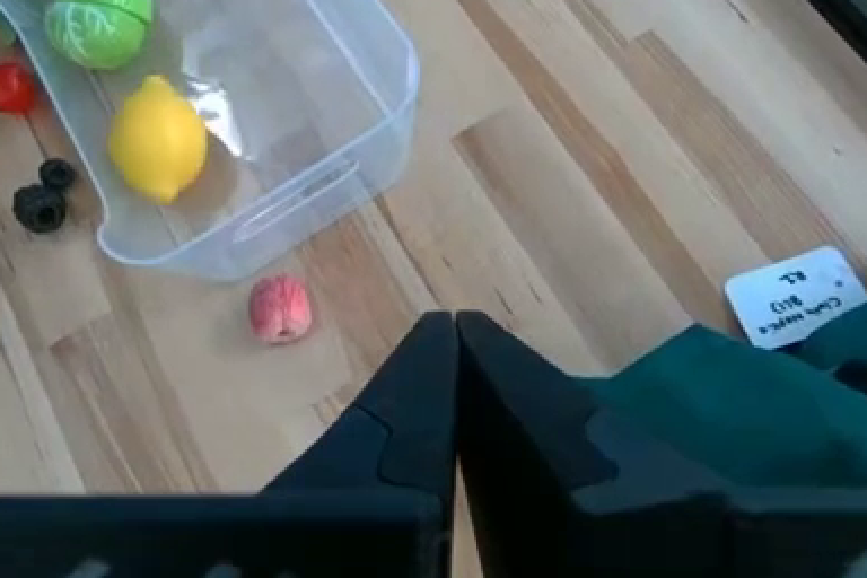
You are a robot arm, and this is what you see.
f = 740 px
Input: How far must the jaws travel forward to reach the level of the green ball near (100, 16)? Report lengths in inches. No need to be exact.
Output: 11 inches forward.
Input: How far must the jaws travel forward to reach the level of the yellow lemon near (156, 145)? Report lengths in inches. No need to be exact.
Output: 9 inches forward.
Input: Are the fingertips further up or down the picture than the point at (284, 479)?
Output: In the picture, the fingertips appear further up.
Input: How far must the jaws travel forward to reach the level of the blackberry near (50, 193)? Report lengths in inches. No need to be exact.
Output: 10 inches forward.
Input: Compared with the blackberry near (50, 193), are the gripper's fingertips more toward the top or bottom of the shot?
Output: The gripper's fingertips are nearer the bottom of the shot than the blackberry near (50, 193).
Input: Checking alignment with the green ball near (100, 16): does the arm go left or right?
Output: Looks like left.
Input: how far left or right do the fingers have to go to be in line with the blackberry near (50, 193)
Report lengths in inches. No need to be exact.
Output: 7 inches left.
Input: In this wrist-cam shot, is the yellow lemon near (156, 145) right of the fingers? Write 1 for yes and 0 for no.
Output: 0
